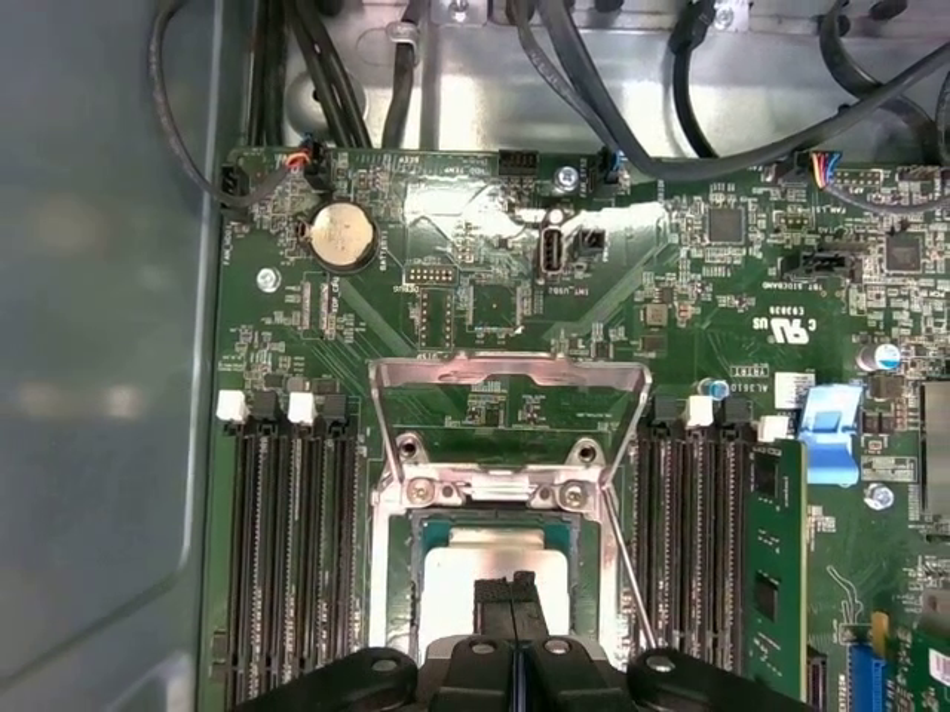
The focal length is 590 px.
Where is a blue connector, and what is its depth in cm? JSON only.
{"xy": [829, 416], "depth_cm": 18.0}
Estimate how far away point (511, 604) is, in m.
0.137
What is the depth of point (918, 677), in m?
0.158
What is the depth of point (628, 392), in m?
0.185
